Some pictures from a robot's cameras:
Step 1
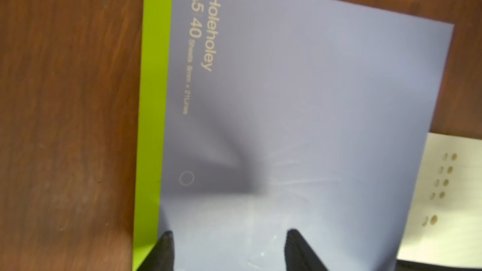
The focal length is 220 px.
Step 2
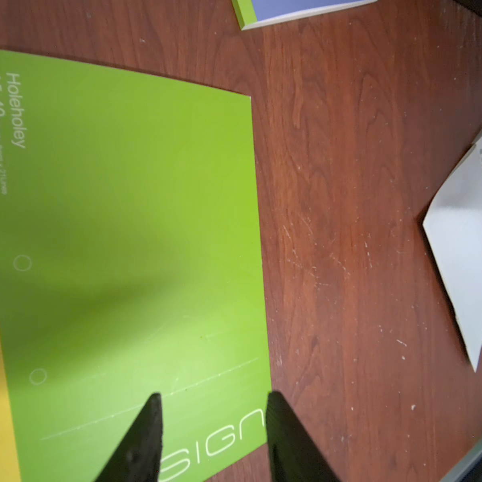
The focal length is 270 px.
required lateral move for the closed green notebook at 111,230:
left
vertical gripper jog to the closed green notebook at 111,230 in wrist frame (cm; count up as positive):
3
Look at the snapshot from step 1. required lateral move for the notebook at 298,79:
right
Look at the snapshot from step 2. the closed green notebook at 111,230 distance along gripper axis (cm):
6
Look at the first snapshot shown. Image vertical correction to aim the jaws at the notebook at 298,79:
up
